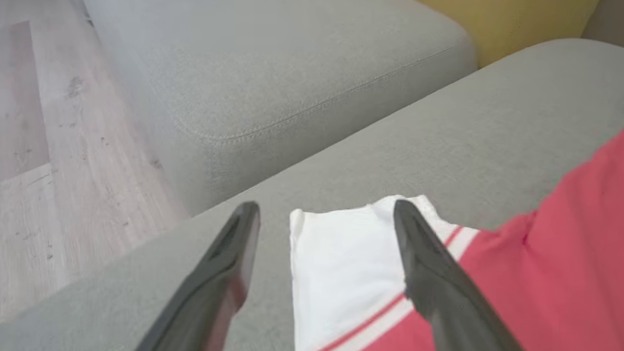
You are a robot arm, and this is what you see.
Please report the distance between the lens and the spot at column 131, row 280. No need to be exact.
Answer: 27 centimetres.
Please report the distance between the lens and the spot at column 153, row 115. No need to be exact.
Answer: 53 centimetres.
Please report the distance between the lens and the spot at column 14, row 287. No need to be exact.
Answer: 66 centimetres.
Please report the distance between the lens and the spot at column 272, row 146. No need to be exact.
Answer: 45 centimetres.
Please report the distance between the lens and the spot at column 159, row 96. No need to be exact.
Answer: 51 centimetres.
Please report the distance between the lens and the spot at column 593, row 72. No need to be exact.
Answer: 42 centimetres.
